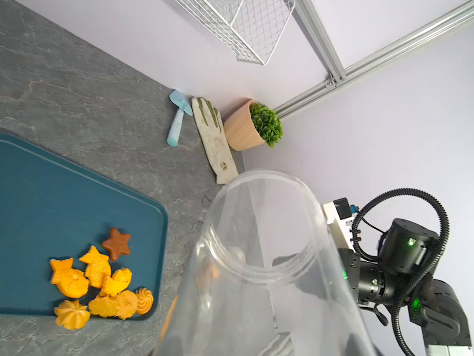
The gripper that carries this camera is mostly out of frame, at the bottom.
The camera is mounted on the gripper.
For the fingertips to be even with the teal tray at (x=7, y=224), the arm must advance 22.7 cm.
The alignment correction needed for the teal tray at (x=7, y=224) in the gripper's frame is 32.8 cm left and 8.6 cm down.
